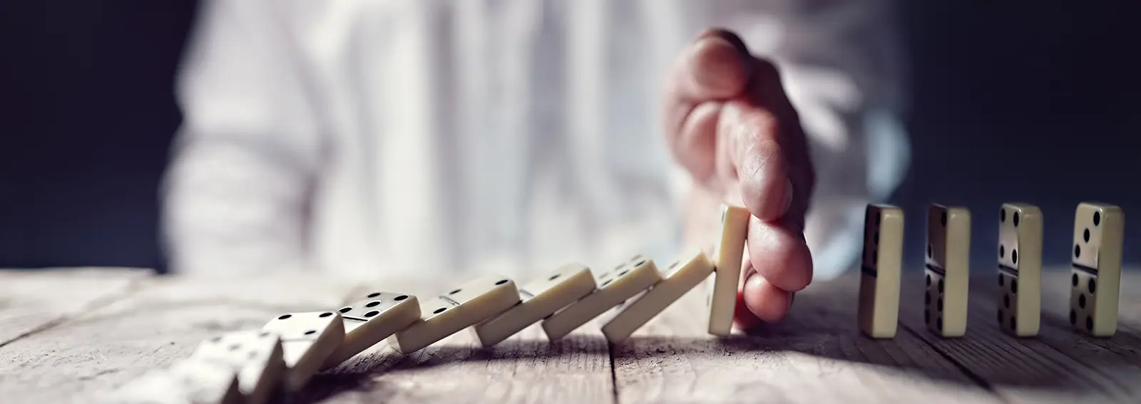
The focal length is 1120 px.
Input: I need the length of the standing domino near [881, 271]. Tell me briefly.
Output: That's around 48 millimetres.
